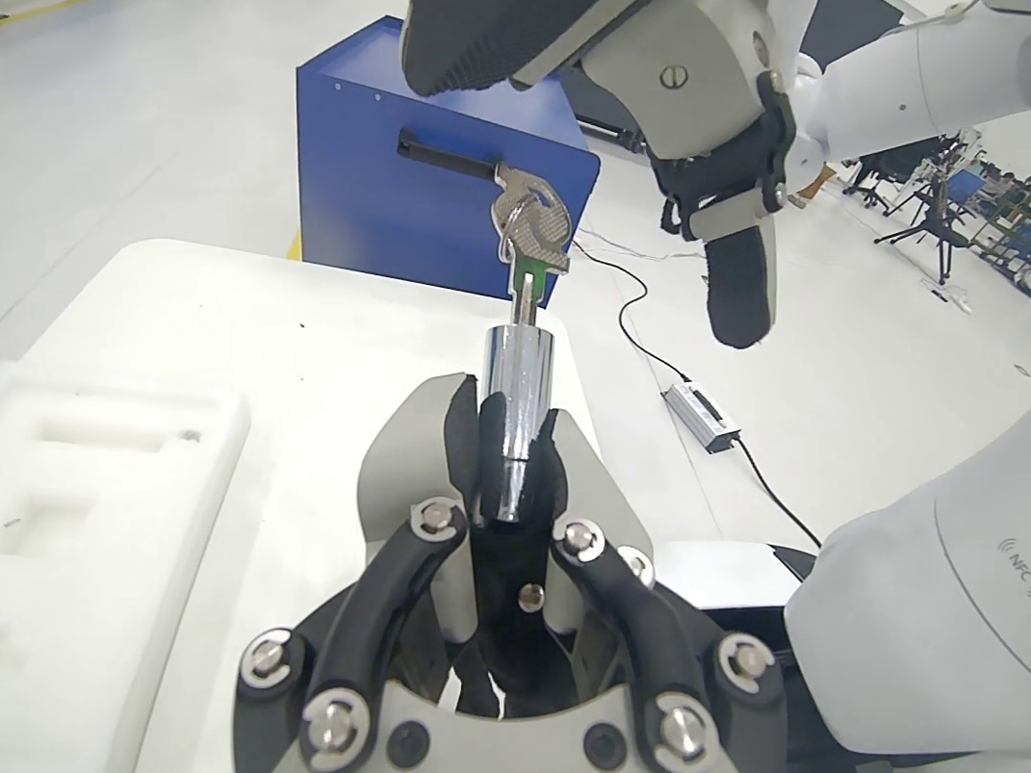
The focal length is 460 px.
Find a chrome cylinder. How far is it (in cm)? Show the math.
Pixel: (519, 350)
Edge pixels: (508, 522), (521, 323)
Apparent size = sqrt((521 - 508)^2 + (522 - 323)^2) = 199 px
True size: about 5.1 cm
Depth = focal length * true size / apparent size = 460 * 5.1 / 199 = 11.8 cm
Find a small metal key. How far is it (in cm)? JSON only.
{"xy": [531, 220], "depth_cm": 13.5}
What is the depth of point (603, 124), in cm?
379.8
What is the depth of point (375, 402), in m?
0.501
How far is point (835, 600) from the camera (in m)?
0.395
